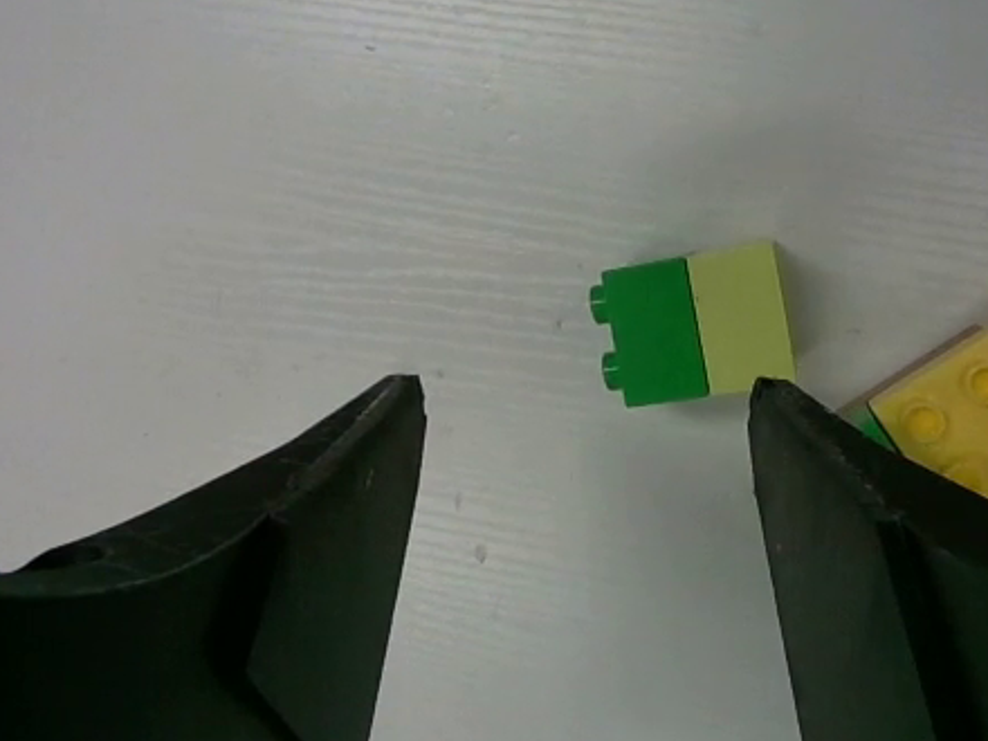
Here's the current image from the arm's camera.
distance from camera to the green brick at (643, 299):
8 inches.
